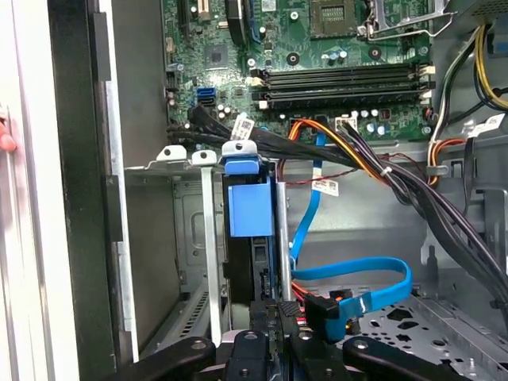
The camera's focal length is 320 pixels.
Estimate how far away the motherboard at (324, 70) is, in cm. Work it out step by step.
Real span: about 23.8 cm
Edges: (166, 70), (432, 70)
Apparent span = 432 - 166 = 266 px
Distance = focal length * real span / apparent span = 320 * 23.8 / 266 = 28.6 cm
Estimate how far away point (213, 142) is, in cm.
24.3
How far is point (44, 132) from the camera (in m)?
0.325
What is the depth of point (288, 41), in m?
0.292
